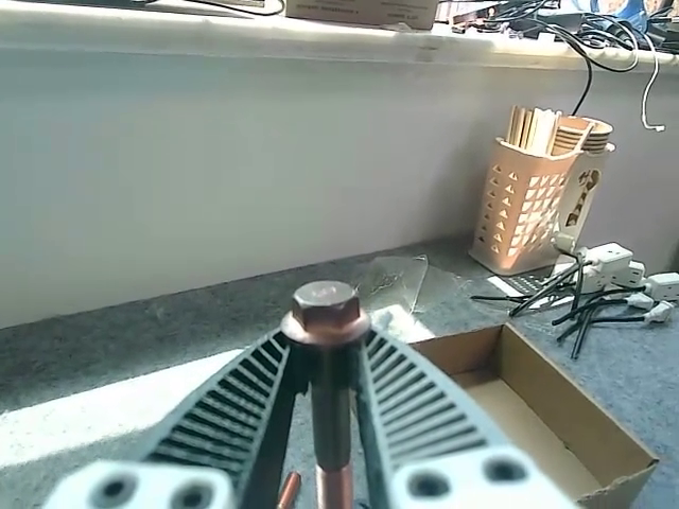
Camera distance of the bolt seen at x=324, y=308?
It's about 12.1 centimetres away.
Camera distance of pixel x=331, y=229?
It's about 58.5 centimetres away.
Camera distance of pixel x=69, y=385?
It's about 38.7 centimetres away.
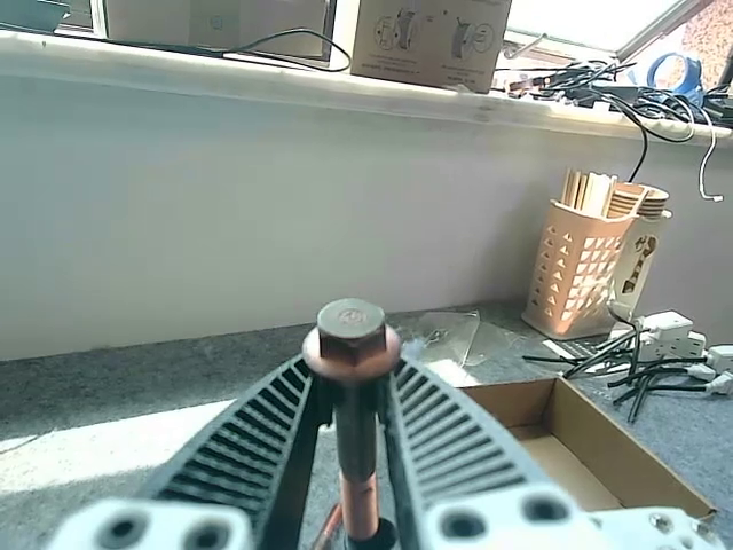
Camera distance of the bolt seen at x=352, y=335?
It's about 12.1 centimetres away.
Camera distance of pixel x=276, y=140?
It's about 49.4 centimetres away.
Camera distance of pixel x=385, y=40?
It's about 54.6 centimetres away.
